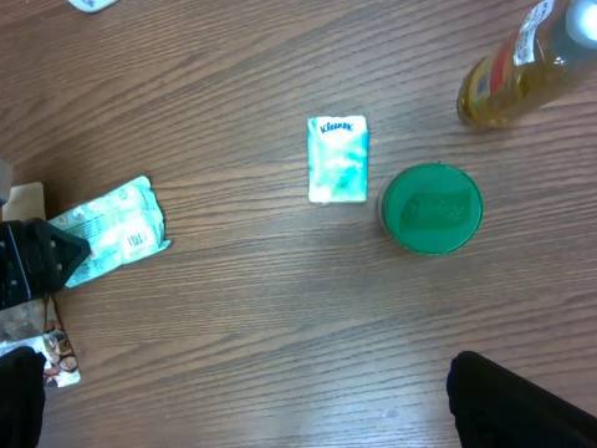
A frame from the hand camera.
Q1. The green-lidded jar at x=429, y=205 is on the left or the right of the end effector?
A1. Right for the green-lidded jar at x=429, y=205.

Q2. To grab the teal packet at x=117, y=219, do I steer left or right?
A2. Hmm, left.

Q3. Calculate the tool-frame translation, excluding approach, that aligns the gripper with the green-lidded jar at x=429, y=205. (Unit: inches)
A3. The gripper should go 4.7in to the right and 1.4in down.

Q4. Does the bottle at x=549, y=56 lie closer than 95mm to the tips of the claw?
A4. no

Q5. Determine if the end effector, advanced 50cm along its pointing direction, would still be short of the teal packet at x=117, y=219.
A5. no

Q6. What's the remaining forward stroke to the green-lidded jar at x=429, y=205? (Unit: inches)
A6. 7.5in from the fingertips.

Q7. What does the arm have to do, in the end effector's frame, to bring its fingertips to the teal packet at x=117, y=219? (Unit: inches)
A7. The hand-frame displacement from the fingertips to the teal packet at x=117, y=219 is 5.7in to the left, 3.8in down and 11.9in forward.

